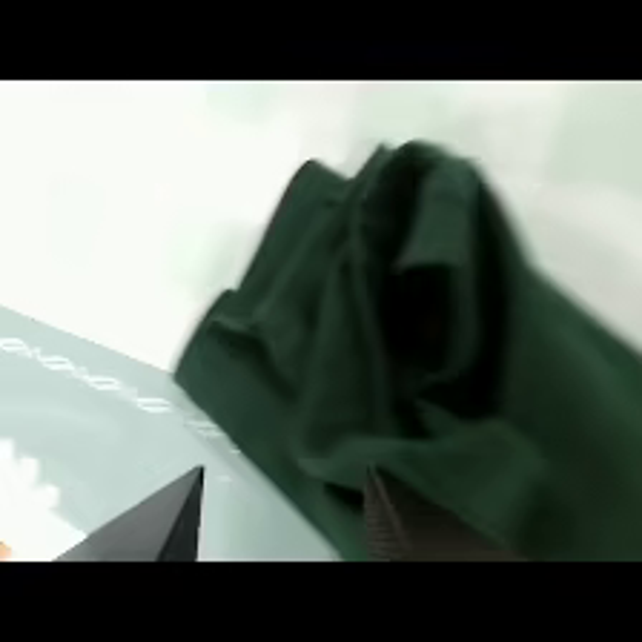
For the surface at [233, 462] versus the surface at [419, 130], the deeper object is the surface at [233, 462].
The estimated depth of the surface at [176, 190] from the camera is 30.8 cm.
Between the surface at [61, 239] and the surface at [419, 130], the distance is 19.4 cm.
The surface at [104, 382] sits 33.7 cm from the camera.
